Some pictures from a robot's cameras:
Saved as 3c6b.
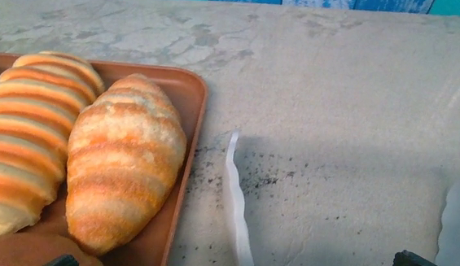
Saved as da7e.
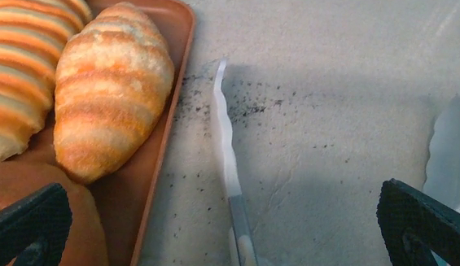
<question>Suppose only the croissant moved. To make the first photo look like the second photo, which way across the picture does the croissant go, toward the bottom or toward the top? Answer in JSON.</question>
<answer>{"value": "toward the top"}</answer>
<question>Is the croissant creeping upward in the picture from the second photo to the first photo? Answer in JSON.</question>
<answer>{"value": "no"}</answer>
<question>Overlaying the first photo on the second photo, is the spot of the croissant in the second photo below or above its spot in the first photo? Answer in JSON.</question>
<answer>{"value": "above"}</answer>
